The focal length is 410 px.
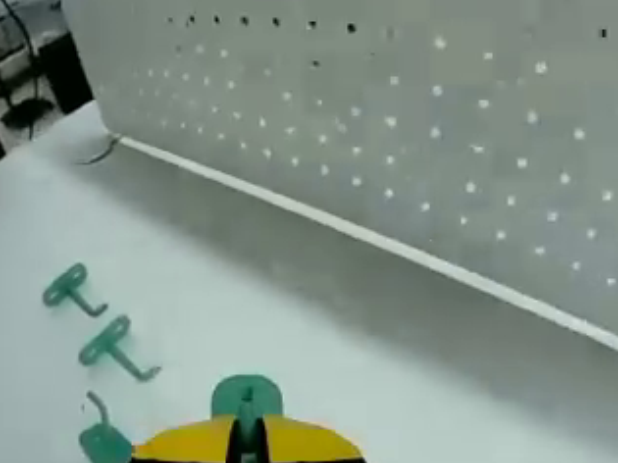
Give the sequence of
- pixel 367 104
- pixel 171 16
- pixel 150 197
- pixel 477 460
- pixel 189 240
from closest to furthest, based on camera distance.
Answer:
pixel 477 460 → pixel 367 104 → pixel 171 16 → pixel 189 240 → pixel 150 197

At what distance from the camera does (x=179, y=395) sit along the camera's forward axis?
0.225m

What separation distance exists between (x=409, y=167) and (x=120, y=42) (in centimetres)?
28.5

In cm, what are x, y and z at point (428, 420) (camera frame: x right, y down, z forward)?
(6.9, 10.3, 20.6)

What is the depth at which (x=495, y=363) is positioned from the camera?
225 mm

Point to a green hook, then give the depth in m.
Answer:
(244, 405), 0.128 m

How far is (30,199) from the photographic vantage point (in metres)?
0.392

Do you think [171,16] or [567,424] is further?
[171,16]

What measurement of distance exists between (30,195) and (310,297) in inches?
13.96

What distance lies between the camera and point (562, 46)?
0.147 metres

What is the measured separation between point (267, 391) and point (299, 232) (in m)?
0.195

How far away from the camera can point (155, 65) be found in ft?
1.064

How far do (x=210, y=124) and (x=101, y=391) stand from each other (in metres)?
0.228

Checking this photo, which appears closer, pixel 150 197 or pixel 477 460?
pixel 477 460

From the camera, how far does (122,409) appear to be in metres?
0.218

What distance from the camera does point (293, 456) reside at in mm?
89

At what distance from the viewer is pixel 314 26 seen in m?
0.222

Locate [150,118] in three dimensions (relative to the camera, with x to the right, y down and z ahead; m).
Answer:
(-0.158, -0.115, 0.385)
